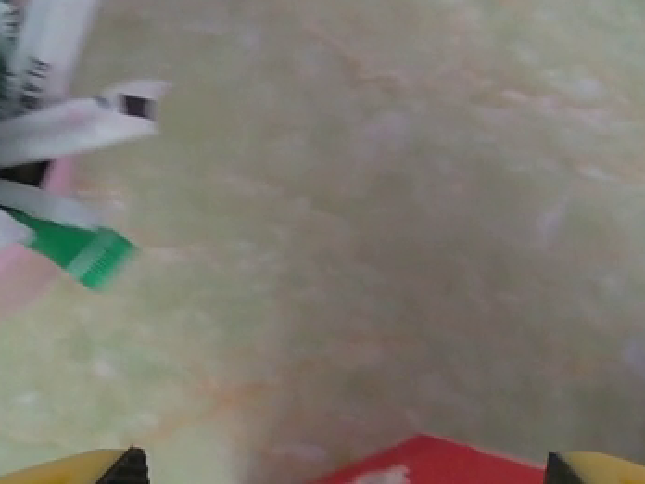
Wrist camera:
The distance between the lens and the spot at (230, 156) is 391 mm.
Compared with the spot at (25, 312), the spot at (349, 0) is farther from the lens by 76 mm.
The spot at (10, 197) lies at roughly 202 mm from the camera.
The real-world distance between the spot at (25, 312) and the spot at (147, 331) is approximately 58 mm.
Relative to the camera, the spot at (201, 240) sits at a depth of 380 mm.
